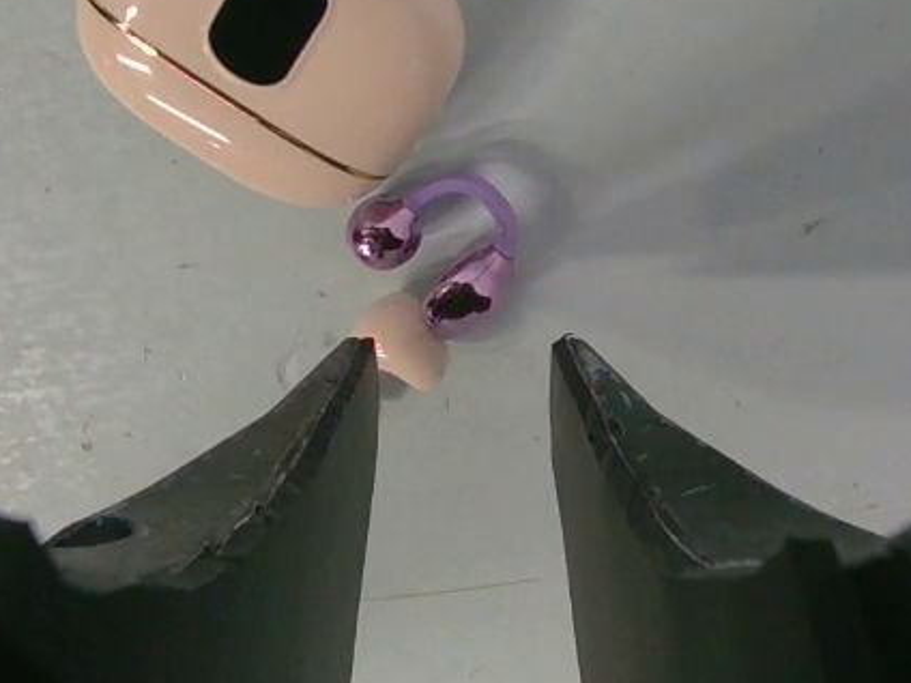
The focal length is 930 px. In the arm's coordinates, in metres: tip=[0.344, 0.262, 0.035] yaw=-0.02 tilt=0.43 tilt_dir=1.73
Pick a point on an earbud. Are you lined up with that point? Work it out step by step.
Earbud: pixel (409, 327)
Going straight down, the gripper lands at: (468, 317)
Error right in the image ≈ -0.011 m
Error up in the image ≈ -0.004 m
Image right, in the arm's axes = (cos(yaw), sin(yaw)) = (cos(-0.02), sin(-0.02)) = (1.000, -0.020)
Image up, in the arm's axes = (-sin(yaw), cos(yaw)) = (0.020, 1.000)
Move = error right × image right + error up × image up = -0.011 × (1.000, -0.020) + (-0.004) × (0.020, 1.000) = (-0.011, -0.004) m
Target = tip + move = (0.344, 0.262) + (-0.011, -0.004) = (0.333, 0.258) m
Length of the move = √((-0.011)² + (-0.004)²) = 0.012 m
Lined up (within 0.02 m)? 0.012 < 0.02, so yes
